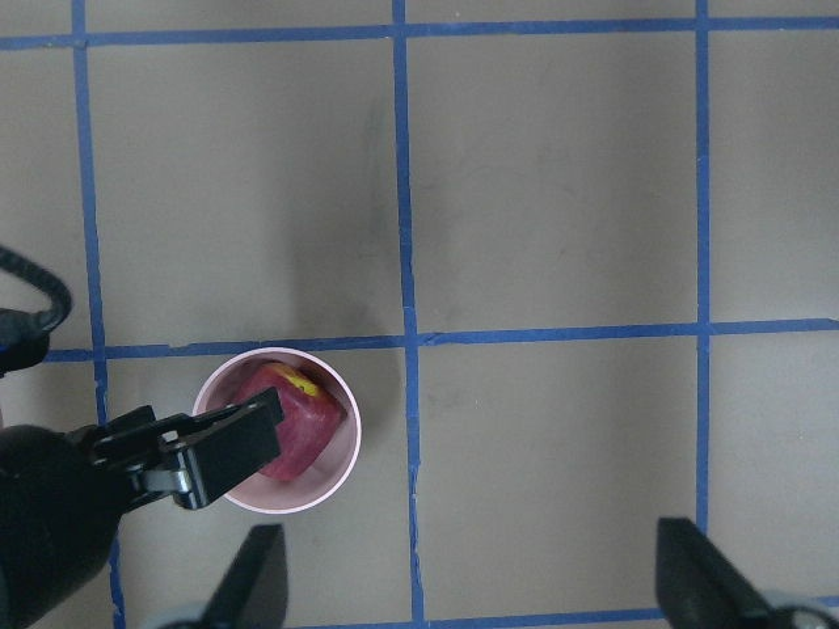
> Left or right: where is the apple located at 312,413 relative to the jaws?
Confirmed: left.
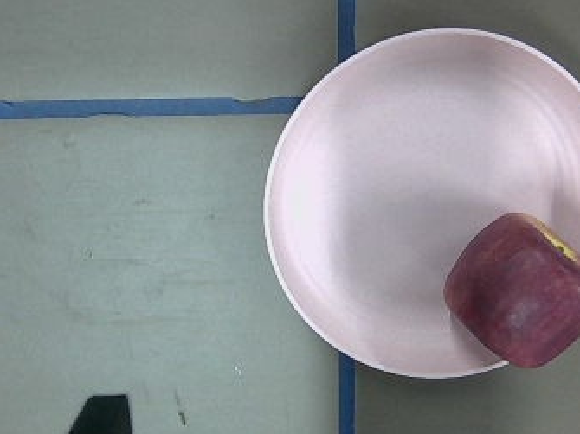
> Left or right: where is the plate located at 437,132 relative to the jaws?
Confirmed: right.
